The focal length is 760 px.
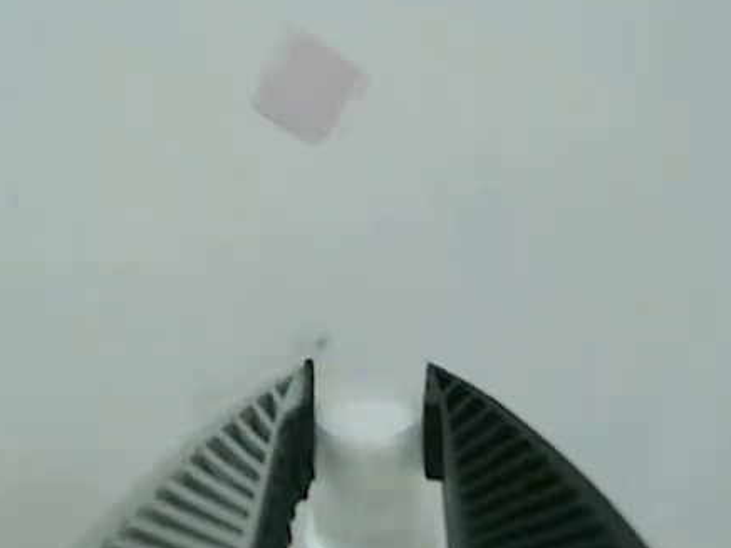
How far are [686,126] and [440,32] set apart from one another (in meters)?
0.205

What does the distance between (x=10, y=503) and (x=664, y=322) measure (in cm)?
52.1

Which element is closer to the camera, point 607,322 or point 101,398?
point 101,398

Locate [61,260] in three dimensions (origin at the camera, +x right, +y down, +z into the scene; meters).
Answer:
(-0.173, -0.008, 0.447)

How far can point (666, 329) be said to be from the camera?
2.163 feet

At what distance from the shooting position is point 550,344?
635mm

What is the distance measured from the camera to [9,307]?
17.47 inches

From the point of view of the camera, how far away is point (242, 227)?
1.593 ft

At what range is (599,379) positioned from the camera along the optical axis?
0.672m

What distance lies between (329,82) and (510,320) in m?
0.250

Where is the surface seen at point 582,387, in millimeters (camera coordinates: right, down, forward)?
(195, 103, 669)

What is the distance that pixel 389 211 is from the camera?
0.526 meters

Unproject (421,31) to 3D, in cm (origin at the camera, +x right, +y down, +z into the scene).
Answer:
(3.6, -15.8, 48.8)

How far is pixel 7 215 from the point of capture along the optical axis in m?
0.428

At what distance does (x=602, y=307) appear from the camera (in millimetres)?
640

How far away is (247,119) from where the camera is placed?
0.464m

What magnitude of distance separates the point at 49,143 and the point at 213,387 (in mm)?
187

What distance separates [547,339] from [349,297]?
19.4cm

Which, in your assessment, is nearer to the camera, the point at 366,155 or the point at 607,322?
the point at 366,155

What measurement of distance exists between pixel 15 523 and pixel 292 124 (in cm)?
30.0

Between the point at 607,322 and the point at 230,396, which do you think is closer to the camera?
the point at 230,396
